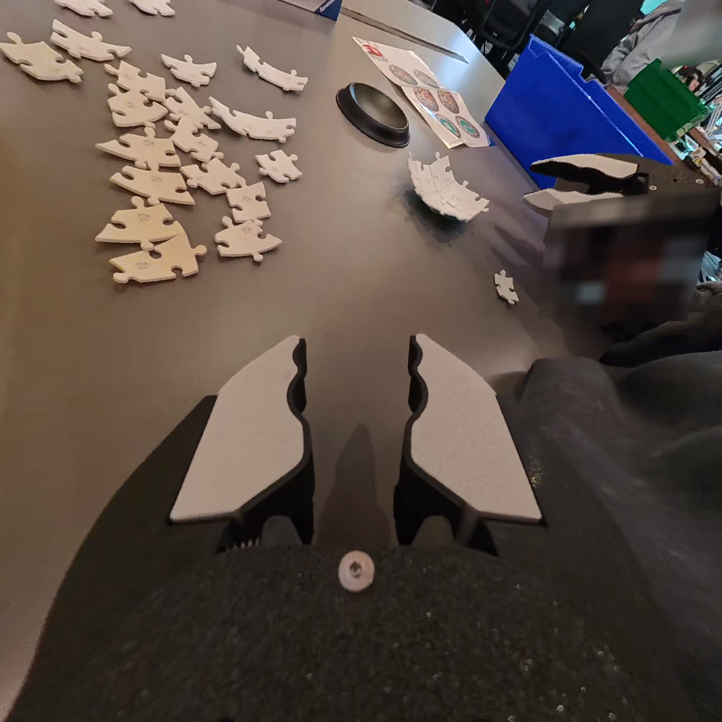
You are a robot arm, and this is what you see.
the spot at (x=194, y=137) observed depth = 0.207 m
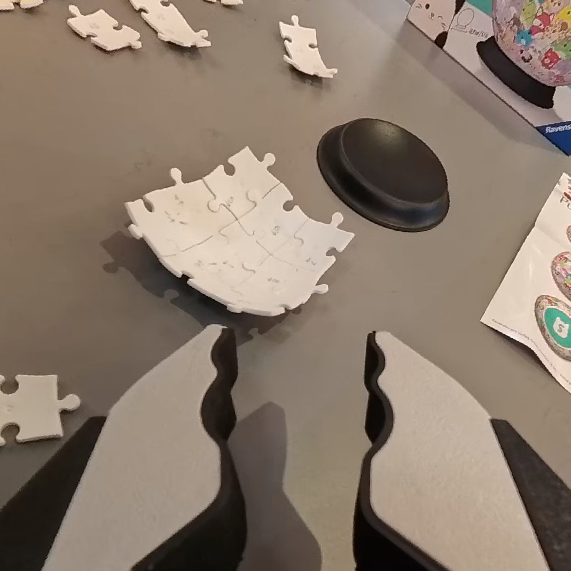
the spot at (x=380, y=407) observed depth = 0.093 m
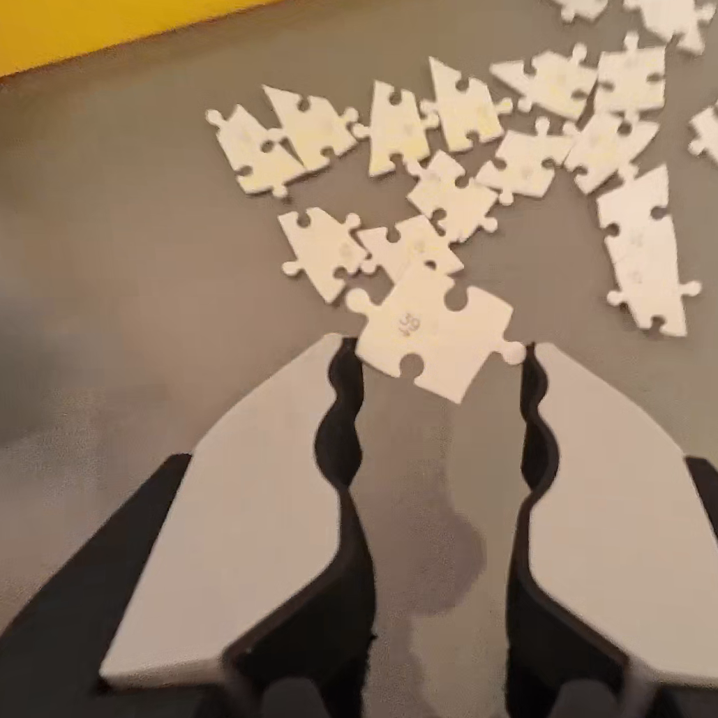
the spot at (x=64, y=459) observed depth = 0.225 m
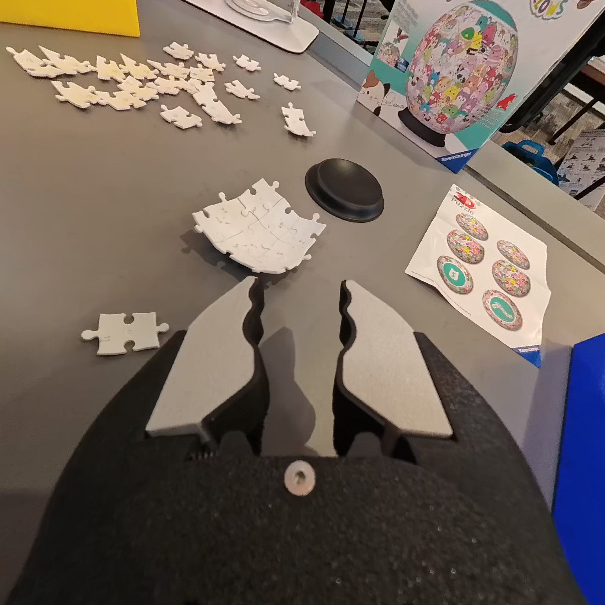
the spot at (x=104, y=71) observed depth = 0.255 m
